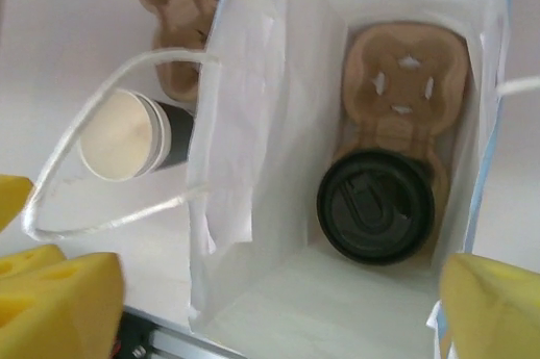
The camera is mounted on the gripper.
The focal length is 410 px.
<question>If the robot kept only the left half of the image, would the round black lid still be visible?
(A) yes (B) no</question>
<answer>(B) no</answer>
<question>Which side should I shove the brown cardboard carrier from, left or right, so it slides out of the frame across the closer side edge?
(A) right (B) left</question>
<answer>(B) left</answer>
